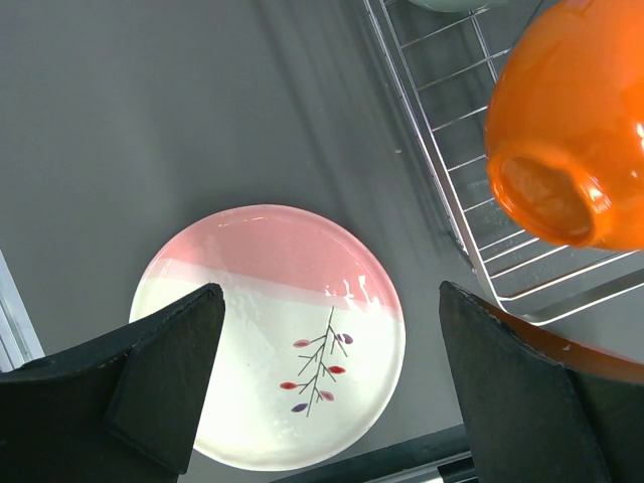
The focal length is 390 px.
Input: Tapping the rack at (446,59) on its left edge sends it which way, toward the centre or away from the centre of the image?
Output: Away from the centre
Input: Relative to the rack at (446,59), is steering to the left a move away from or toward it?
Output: Away from
